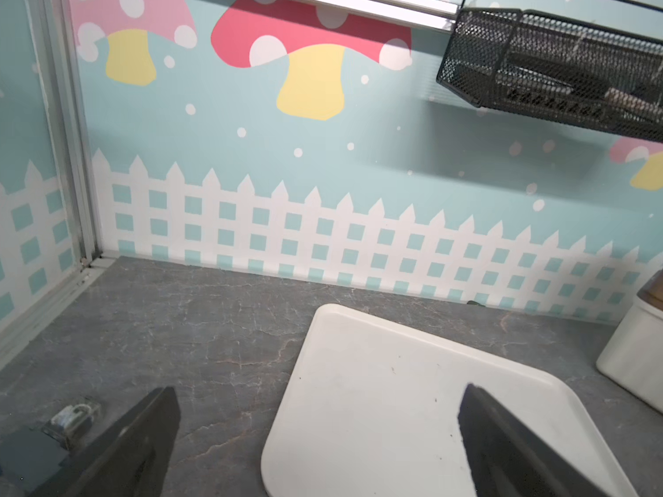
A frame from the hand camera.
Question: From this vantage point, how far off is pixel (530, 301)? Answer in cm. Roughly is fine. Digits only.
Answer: 68

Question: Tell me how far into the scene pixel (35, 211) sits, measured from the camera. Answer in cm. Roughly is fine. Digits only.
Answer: 39

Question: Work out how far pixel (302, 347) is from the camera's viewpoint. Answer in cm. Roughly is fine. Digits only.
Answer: 40

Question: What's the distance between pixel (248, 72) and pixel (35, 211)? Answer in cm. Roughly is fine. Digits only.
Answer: 36

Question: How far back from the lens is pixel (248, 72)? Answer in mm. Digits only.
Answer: 427

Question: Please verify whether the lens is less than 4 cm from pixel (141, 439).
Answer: No

